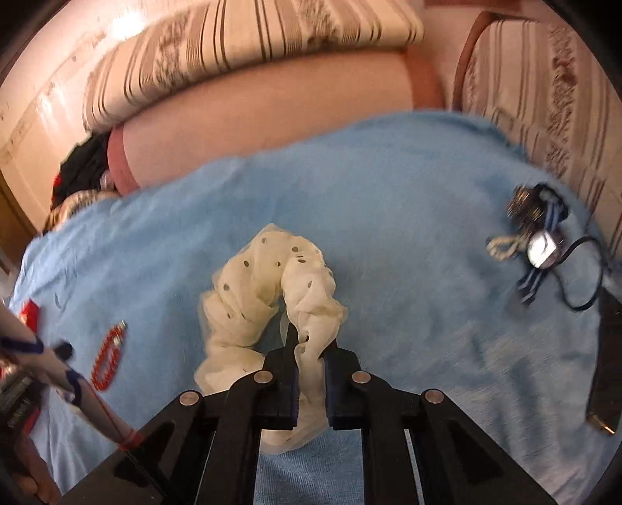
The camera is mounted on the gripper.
(1) is the point at <129, 326> more distant from the lens than the point at <336, 441>
True or false?
Solution: true
(2) Which of the point at <419, 169> or the point at <221, 377> is the shorter distance from the camera?
Solution: point at <221, 377>
(3) Would the point at <182, 307> be farther from the viewpoint than the point at <189, 103>? True or false?
Solution: false
(4) Depth of the point at <401, 324> from the viewer? Use mm.
Solution: 153
(5) What's the as-the-crow-flies distance from the point at <182, 307> to the point at <419, 169>? Use mm.
Solution: 307
(6) I'm wondering how far the point at <336, 441> is from the point at <221, 377>. Use mm.
Solution: 78
